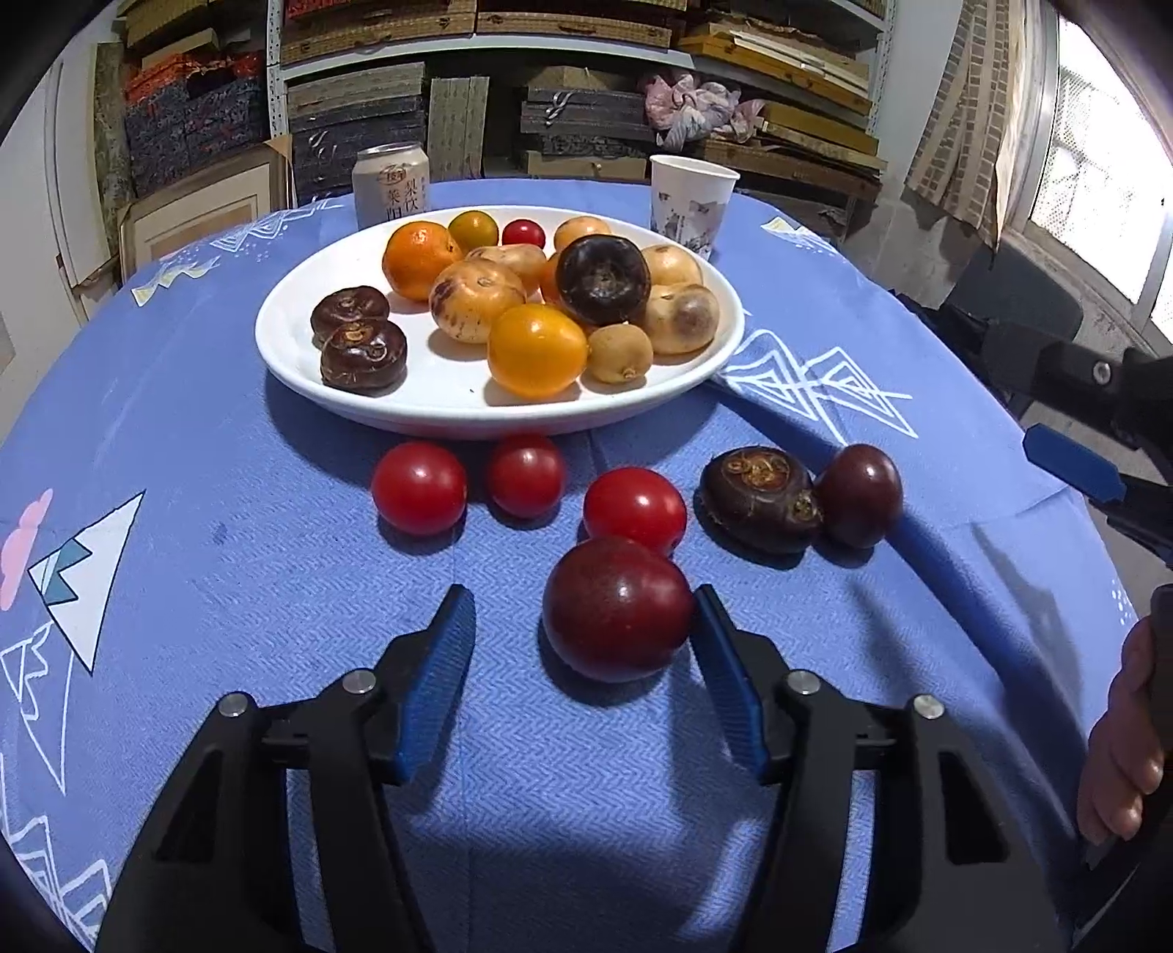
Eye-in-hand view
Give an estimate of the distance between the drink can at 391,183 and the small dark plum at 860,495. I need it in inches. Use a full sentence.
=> Taking depth into account, the drink can at 391,183 and the small dark plum at 860,495 are 14.3 inches apart.
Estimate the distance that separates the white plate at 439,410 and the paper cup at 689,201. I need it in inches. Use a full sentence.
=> The direct distance between the white plate at 439,410 and the paper cup at 689,201 works out to 11.1 inches.
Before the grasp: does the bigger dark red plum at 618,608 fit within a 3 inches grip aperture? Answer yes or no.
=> yes
